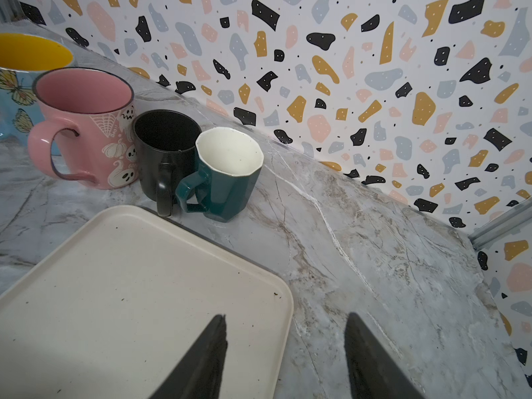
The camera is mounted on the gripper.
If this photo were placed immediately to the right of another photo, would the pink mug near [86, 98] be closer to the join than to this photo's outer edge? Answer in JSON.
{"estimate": "yes"}
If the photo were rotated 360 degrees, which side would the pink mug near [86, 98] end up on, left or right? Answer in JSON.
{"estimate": "left"}
